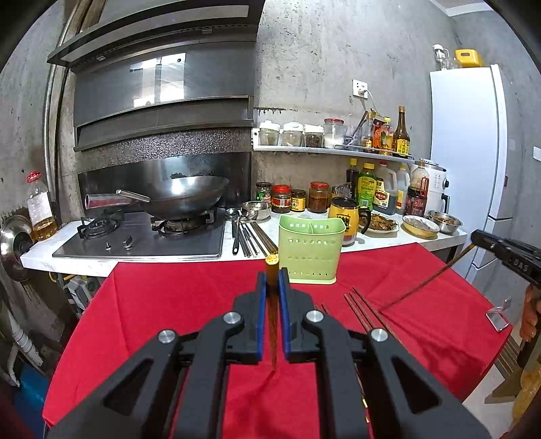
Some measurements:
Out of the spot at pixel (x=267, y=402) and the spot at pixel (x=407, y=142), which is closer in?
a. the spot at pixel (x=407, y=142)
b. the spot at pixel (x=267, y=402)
b
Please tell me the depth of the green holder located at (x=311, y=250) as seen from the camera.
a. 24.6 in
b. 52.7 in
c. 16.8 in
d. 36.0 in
c
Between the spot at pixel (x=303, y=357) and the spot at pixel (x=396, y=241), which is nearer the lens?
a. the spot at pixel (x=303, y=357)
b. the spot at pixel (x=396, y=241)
a
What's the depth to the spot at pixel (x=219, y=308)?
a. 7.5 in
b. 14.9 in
b
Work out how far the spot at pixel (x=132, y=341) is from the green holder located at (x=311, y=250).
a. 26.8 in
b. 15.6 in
b
